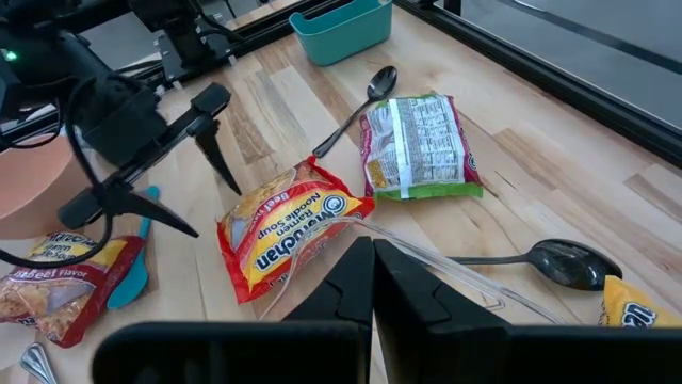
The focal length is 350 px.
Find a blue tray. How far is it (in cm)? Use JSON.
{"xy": [352, 28], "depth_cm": 51.6}
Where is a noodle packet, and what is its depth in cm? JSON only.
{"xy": [629, 308], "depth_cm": 21.6}
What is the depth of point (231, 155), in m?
0.468
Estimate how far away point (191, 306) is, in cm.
33.7
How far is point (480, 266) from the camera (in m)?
0.298
